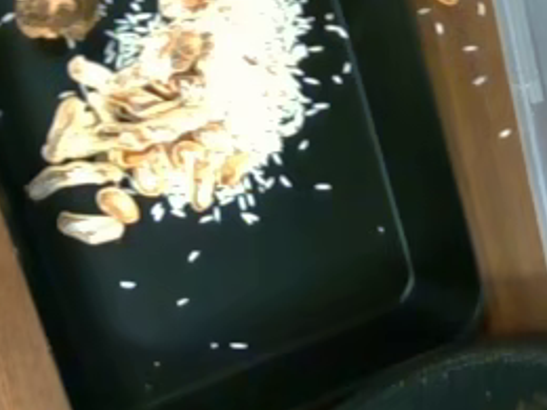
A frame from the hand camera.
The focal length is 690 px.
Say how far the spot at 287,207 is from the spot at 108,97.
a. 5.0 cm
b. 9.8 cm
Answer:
b
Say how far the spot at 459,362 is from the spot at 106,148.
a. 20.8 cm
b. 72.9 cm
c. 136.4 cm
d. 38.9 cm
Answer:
a
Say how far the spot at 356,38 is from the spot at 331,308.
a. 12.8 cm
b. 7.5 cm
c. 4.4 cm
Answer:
a
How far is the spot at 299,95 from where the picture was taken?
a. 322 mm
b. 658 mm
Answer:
a
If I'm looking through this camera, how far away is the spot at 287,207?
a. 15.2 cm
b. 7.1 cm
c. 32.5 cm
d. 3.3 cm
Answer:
c
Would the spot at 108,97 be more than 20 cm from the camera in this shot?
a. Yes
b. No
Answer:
a
